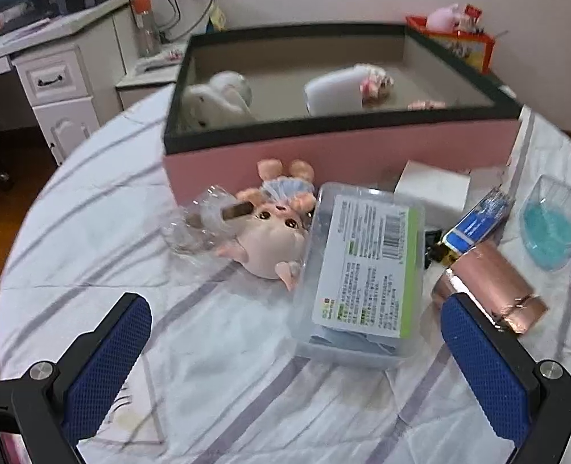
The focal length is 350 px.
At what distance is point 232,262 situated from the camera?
0.685 ft

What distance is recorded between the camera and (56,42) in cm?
79.9

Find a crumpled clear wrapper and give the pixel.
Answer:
(202, 222)

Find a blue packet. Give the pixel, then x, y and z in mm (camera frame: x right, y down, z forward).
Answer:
[475,227], at (123, 0, 205)

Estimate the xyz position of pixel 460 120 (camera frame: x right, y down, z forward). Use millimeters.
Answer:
(129, -80, 226)

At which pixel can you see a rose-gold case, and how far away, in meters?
[495, 290], 0.146 meters

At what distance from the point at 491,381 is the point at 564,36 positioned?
1898mm

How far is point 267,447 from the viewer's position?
136mm

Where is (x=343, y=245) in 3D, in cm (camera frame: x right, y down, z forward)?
(2.7, 0.7, 16.6)

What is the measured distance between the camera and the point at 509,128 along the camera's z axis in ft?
0.776

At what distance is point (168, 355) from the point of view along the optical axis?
0.549 ft

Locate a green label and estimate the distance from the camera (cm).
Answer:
(361, 270), 15.9 cm

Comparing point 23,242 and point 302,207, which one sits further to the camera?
point 23,242

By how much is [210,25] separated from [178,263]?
1.169m

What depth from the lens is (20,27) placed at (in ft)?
3.148

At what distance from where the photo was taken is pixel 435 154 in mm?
245

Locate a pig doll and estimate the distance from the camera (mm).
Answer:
[270, 230], 186 mm

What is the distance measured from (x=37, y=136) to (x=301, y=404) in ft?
7.157

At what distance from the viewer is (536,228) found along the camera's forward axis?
209 millimetres

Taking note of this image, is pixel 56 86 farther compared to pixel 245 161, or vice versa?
pixel 56 86

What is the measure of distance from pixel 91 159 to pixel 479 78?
37.5 centimetres

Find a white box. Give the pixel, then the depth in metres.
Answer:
[435,187], 0.222 metres
